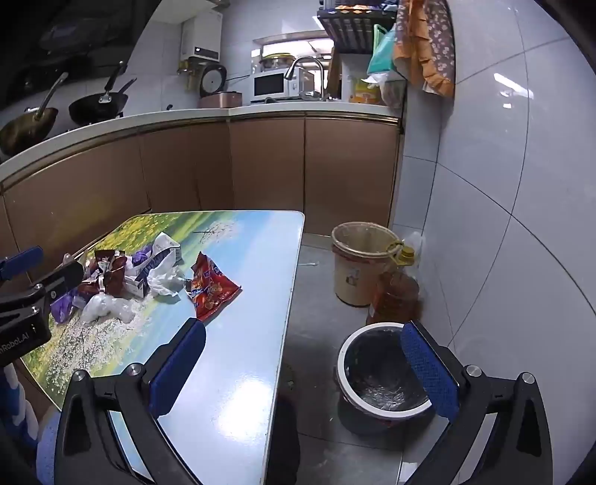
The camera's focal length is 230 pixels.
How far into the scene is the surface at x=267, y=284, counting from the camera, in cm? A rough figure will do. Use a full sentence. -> The range from the camera to the surface at x=267, y=284 is 34cm.
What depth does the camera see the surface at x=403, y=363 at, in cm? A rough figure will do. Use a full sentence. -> From where the picture was taken, the surface at x=403, y=363 is about 52cm away.
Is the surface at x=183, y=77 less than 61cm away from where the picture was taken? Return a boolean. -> false
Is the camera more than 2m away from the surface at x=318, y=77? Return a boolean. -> false
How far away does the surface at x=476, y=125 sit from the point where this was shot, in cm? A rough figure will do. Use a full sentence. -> Measured from the camera, the surface at x=476, y=125 is 37cm away.
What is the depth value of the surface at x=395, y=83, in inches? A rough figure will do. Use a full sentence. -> The depth of the surface at x=395, y=83 is 25in.
